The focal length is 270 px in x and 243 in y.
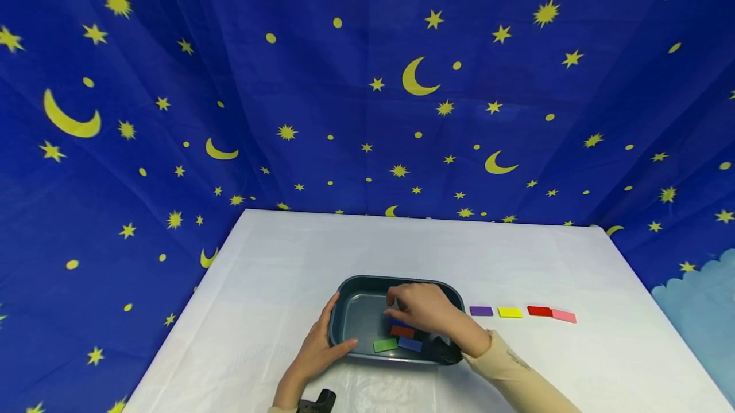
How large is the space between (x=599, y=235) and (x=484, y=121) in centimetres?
50.9

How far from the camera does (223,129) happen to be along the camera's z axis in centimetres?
58.3

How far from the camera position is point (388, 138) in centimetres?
58.7

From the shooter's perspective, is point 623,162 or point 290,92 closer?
point 290,92

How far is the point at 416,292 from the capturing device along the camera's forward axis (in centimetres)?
42.7

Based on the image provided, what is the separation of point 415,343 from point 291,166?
1.620 feet

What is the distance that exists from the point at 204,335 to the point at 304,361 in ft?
0.749

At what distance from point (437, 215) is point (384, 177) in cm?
20.7

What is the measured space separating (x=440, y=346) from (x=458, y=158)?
16.48 inches

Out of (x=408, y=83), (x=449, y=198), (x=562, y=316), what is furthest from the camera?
(x=449, y=198)

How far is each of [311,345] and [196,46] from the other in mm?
578

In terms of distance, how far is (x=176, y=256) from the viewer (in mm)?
544

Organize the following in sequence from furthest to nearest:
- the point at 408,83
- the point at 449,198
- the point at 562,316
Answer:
the point at 449,198 > the point at 562,316 > the point at 408,83

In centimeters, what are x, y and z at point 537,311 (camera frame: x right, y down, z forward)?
(35.1, 24.4, 56.8)

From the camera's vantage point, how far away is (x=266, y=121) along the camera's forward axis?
540 millimetres

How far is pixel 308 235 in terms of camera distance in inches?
27.97

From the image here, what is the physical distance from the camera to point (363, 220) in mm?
763

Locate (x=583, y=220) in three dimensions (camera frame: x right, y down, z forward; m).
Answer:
(0.577, 0.041, 0.734)

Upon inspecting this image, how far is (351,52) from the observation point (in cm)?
45.3

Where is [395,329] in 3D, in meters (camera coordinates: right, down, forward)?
(0.051, 0.268, 0.531)

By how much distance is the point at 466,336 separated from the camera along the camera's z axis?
37.8 centimetres

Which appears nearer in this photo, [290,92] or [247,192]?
[290,92]
